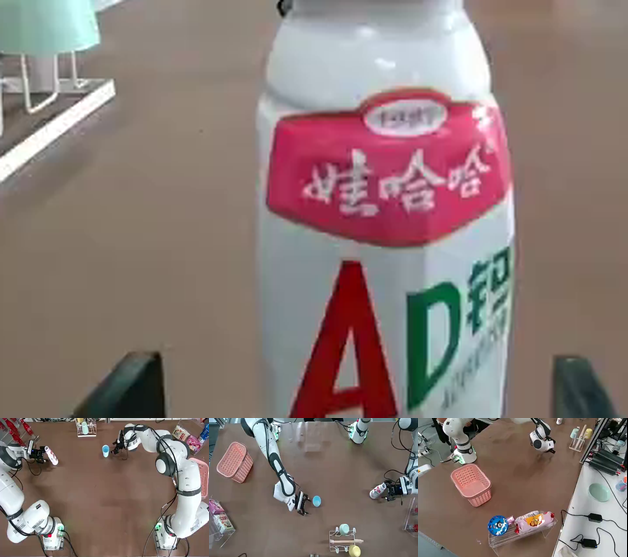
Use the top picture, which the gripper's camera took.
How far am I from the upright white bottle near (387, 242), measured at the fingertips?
1.6 in.
